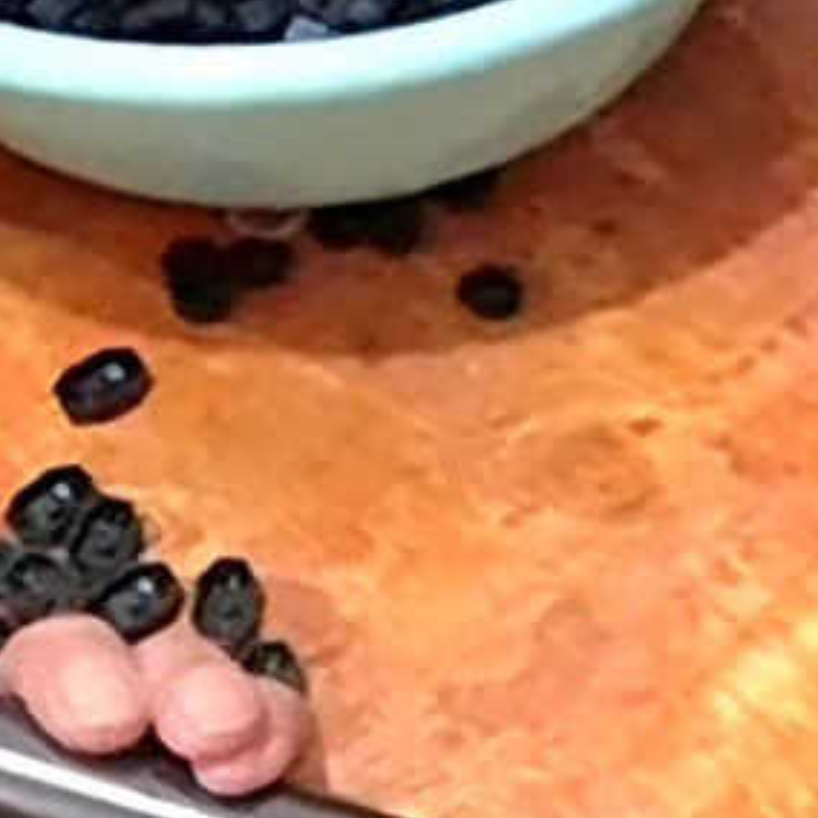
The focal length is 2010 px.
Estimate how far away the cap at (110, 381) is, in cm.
48.6
